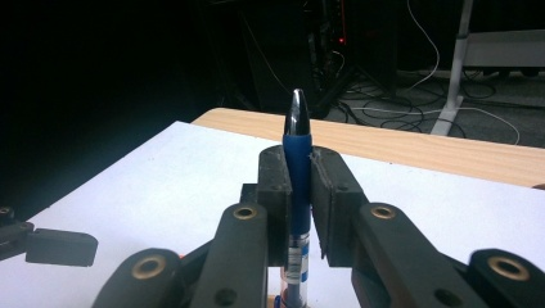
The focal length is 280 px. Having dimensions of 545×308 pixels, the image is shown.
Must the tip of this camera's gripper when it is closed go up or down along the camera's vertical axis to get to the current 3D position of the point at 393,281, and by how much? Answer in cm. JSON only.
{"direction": "down", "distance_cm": 1.8}

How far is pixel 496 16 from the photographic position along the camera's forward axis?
4.022ft

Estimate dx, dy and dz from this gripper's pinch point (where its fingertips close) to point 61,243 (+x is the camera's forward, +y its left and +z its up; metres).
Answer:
(0.079, 0.155, -0.056)

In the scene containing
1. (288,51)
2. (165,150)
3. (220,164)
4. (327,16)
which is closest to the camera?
(220,164)

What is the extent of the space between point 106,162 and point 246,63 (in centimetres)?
78.3

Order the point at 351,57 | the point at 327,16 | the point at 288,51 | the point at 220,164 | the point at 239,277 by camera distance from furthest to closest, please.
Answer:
the point at 351,57
the point at 327,16
the point at 288,51
the point at 220,164
the point at 239,277

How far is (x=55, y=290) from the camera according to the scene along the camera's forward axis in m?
0.273

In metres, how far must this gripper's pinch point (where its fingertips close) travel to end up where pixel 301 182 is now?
0.015

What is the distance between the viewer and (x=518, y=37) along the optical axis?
111.9cm

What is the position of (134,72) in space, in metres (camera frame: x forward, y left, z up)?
(1.097, 0.543, 0.320)

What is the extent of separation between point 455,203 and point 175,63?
1.245 meters

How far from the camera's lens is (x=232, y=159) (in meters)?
0.390

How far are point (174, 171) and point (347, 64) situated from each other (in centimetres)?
166.4

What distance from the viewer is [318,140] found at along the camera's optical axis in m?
0.415

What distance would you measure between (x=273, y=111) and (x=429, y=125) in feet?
2.573

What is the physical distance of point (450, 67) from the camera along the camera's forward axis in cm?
154.0

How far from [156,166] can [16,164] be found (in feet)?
2.388

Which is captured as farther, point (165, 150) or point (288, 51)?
point (288, 51)

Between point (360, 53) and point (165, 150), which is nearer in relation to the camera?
point (165, 150)

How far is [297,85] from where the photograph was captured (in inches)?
56.43

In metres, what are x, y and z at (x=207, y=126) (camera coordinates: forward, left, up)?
(0.529, 0.122, 0.051)

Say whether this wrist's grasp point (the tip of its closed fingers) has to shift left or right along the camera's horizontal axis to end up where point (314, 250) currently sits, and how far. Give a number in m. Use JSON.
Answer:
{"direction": "right", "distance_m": 0.028}

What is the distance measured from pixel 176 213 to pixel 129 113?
0.933 meters

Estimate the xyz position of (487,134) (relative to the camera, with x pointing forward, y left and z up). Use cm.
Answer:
(121.0, -94.2, 8.4)

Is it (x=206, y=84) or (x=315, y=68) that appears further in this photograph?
(x=315, y=68)

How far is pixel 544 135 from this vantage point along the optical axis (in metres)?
1.134

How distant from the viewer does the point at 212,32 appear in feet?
4.189
